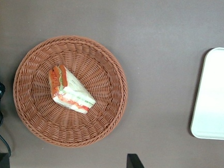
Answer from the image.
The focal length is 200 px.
1. Compared with the jaws, is the round reddish-brown basket at x=108, y=115 on the left or the right?
right
2. How far should the end effector advance along its axis to be level with the round reddish-brown basket at x=108, y=115 in millimeters?
371 millimetres
3. What forward advance puts the fingertips level with the sandwich at x=71, y=91 in millimeters?
281 millimetres
